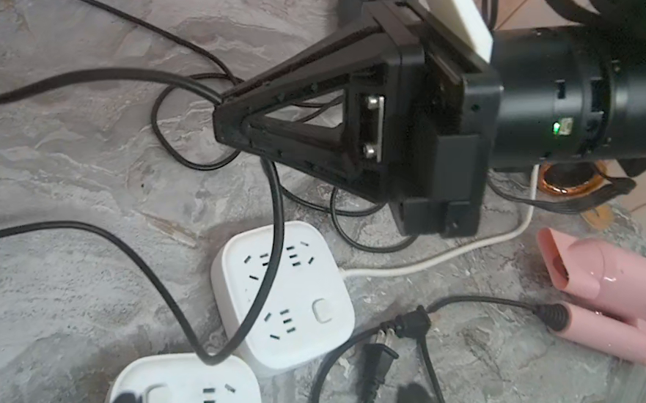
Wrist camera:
The spot at pixel (221, 278) appears at a camera distance of 36.4 centimetres.
Checking the spot at pixel (244, 307) against the spot at pixel (438, 75), the farther from the camera turns out to be the spot at pixel (244, 307).
Ranking the spot at pixel (644, 137) and the spot at pixel (169, 291) by depth, the farther comes out as the spot at pixel (169, 291).
Measured point to point, the spot at pixel (176, 75) and the spot at pixel (438, 75) are 30.5 centimetres apart.
The depth of the spot at pixel (193, 306) is 36.7 centimetres.
From where the picture was taken, the spot at pixel (176, 75) is about 41.8 centimetres away.
Measured in 3D, the distance from the spot at pixel (169, 291) to the spot at pixel (644, 137) is 29.8 centimetres.
